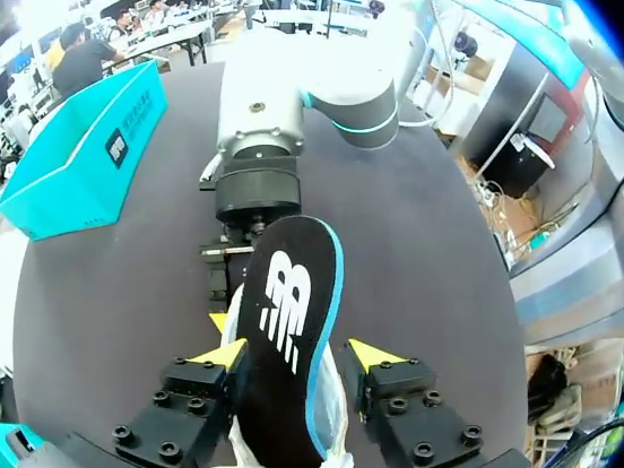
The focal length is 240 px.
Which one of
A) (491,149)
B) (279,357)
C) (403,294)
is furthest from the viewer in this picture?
(491,149)

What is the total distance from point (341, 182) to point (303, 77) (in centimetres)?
17.4

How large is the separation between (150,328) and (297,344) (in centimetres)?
23.9

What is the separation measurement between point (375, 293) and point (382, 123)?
21.5 cm

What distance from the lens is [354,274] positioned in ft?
0.950

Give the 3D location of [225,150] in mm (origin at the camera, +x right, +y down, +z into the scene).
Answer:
(-88, -88, 227)

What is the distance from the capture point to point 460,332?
26.1 cm

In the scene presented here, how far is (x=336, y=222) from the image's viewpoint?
0.325 meters

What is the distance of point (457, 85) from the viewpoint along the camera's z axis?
131.5 cm

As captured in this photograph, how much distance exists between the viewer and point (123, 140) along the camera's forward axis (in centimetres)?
29.3

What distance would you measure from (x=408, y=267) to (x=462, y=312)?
0.108 m

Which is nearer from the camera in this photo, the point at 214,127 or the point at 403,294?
the point at 403,294

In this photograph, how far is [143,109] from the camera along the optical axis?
1.122 ft

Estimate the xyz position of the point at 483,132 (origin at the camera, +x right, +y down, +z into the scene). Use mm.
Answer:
(1343, -813, 1393)

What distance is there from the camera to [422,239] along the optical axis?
1.075 ft

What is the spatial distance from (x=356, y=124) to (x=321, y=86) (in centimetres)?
6.8

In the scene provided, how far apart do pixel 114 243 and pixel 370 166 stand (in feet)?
1.419

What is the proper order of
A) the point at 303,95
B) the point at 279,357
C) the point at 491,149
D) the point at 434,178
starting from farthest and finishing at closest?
the point at 491,149 > the point at 434,178 > the point at 303,95 > the point at 279,357

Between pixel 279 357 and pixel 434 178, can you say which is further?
pixel 434 178

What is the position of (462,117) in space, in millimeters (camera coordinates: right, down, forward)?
(1187, -934, 1438)

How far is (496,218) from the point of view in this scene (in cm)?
144.9

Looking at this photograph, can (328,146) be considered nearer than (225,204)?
No

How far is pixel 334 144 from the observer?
411mm
